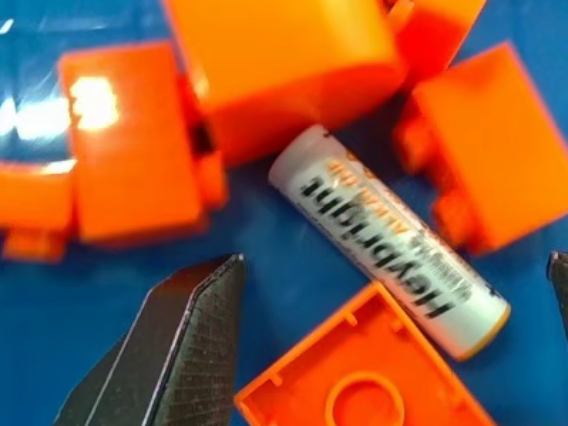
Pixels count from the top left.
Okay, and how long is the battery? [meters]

0.055 m

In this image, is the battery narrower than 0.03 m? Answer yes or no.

yes

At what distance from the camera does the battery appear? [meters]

0.110 m

